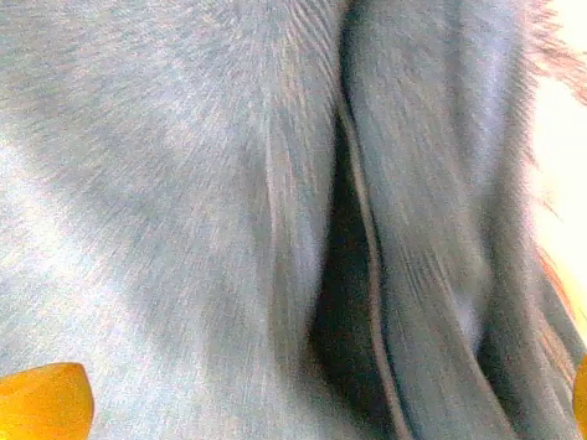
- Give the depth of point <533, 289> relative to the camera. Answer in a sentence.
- Its depth is about 13.1 cm.
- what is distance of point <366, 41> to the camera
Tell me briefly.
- Around 12.8 cm.
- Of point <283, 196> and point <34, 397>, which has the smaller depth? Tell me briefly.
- Point <34, 397>, it seems.
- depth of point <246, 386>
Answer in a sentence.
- It's about 16.6 cm away.
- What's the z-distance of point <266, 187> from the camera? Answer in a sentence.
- The camera is 15.0 cm from point <266, 187>.
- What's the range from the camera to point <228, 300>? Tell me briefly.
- Close to 16.2 cm.
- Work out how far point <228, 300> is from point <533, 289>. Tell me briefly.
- Looks like 9.4 cm.
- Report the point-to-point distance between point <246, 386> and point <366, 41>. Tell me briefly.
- Looks like 11.7 cm.
